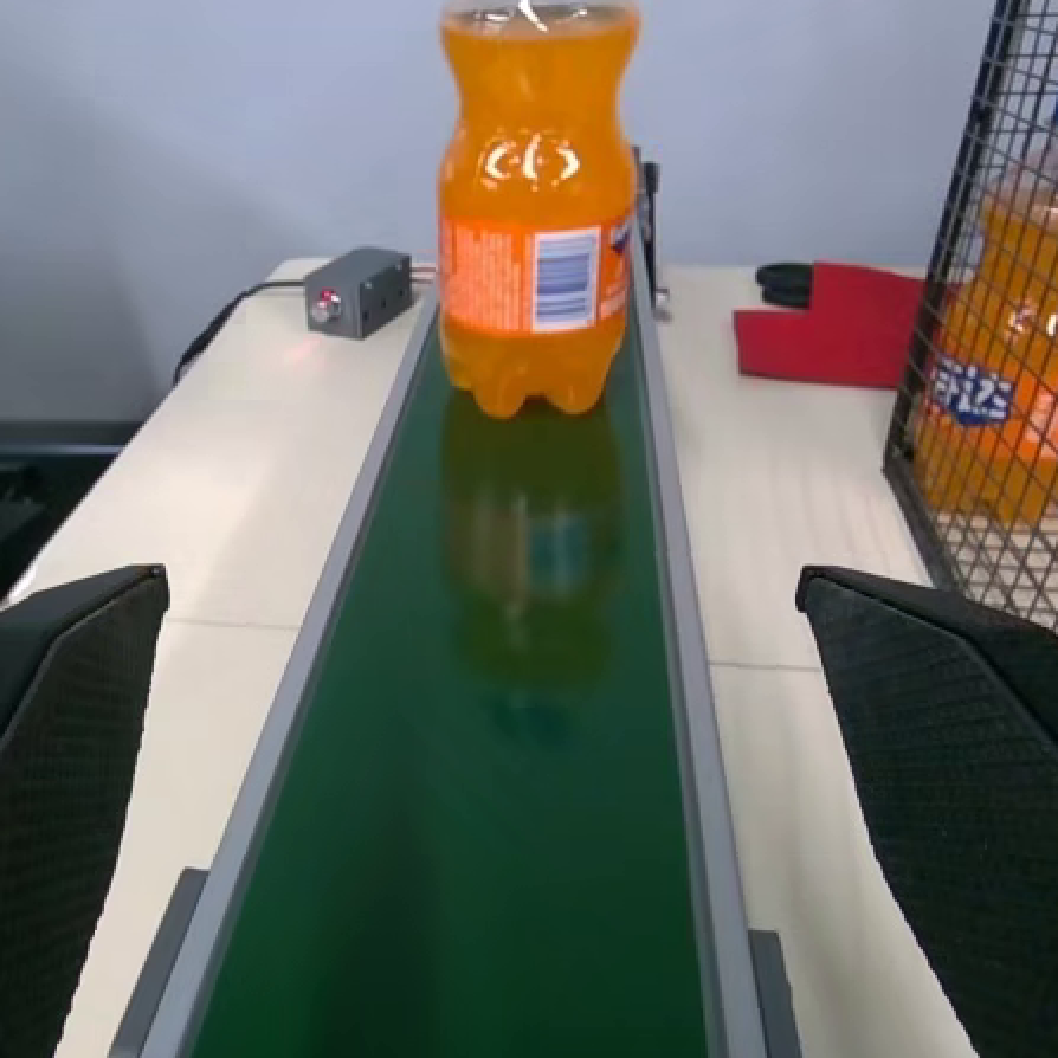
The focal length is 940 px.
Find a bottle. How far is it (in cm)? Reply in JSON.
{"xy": [543, 27], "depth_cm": 27.1}
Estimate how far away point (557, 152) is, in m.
0.28
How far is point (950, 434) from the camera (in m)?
0.36
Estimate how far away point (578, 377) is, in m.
0.31
